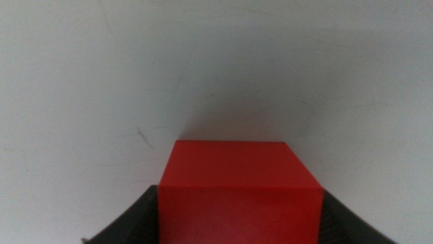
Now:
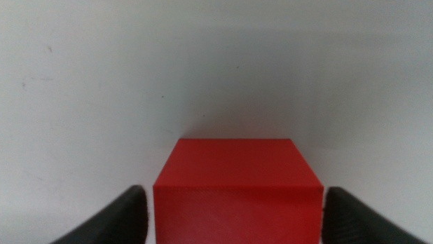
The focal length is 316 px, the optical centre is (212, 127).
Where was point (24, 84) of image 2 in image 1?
out of view
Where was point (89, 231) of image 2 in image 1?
on the gripper
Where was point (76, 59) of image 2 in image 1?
out of view
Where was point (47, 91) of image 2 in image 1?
out of view
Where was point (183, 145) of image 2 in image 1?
moved
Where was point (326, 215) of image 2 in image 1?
on the gripper
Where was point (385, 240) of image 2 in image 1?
on the gripper
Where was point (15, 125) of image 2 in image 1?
out of view
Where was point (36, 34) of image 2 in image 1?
out of view
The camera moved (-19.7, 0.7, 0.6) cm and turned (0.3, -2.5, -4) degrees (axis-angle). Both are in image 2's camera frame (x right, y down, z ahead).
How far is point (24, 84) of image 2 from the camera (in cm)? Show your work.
In image 1: out of view, so can't triangulate
Depth: about 13.4 cm
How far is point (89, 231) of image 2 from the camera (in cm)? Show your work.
In image 1: it moves with the camera, so can't triangulate
Depth: about 8.4 cm
